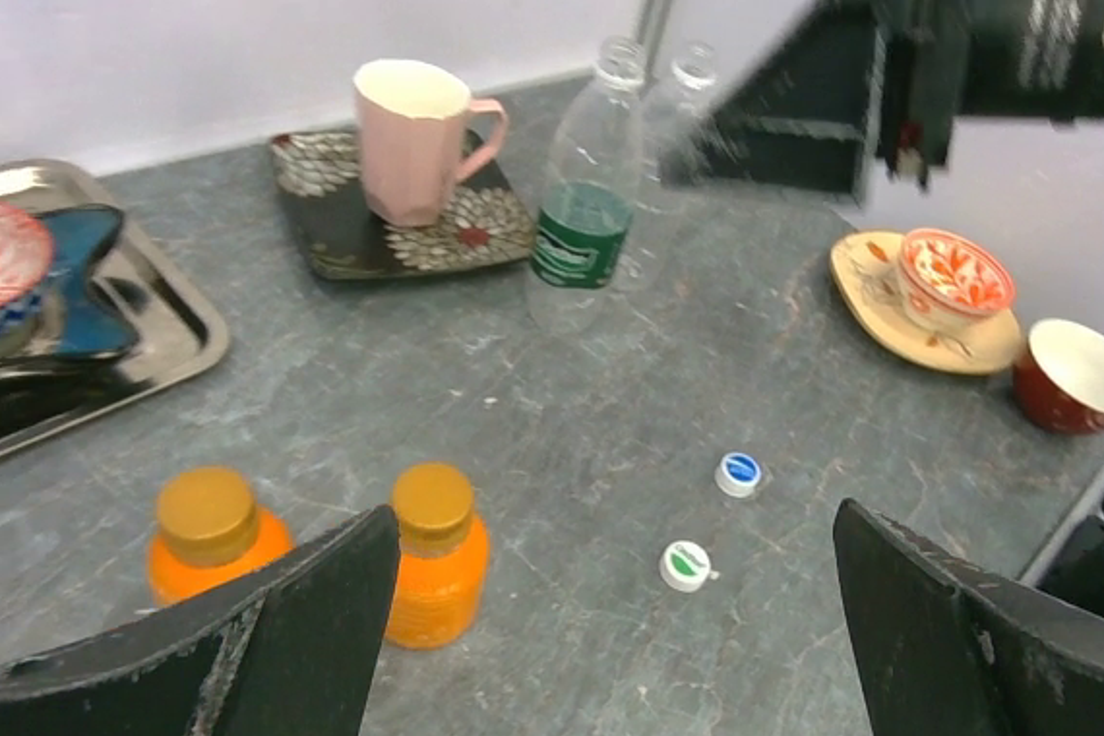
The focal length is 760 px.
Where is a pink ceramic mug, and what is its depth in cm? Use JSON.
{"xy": [413, 107], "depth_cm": 59.7}
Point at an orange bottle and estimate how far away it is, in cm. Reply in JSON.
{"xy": [444, 537], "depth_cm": 35.9}
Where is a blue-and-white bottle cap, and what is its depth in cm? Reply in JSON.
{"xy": [740, 473], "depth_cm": 55.7}
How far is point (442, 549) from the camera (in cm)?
36.7
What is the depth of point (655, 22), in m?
0.95
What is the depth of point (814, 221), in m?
0.83
